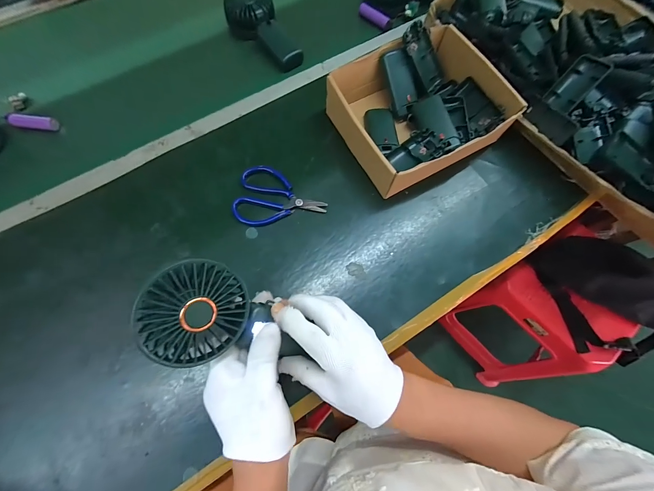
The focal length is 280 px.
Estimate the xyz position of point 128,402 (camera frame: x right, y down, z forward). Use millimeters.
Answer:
(-228, 180, 326)

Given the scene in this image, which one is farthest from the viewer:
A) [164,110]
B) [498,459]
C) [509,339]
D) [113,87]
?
[509,339]

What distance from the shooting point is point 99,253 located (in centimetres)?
37.8

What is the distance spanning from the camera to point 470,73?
41.4 centimetres

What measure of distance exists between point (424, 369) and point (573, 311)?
376mm

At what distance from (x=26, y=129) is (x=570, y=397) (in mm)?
1746

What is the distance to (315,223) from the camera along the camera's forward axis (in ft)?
1.297

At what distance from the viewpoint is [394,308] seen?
36.2 cm

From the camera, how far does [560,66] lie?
42.3 cm

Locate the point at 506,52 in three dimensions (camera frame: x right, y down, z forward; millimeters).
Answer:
(281, -302, 445)

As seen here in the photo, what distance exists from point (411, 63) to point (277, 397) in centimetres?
45.9

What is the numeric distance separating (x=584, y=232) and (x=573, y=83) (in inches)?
16.59

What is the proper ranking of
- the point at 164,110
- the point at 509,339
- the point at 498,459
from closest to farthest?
the point at 498,459
the point at 164,110
the point at 509,339

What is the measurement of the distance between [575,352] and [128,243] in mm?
845

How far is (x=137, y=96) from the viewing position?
491 millimetres

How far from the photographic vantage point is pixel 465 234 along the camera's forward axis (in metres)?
0.399

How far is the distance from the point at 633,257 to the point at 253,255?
778 millimetres

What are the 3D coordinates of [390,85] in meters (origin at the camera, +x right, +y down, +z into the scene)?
(0.094, -0.236, 0.421)

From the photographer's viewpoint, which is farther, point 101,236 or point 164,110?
point 164,110

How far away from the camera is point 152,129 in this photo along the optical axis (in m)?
0.515

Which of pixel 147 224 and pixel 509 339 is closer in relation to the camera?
pixel 147 224

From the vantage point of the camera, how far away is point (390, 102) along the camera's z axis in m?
0.429

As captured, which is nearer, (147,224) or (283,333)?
(283,333)
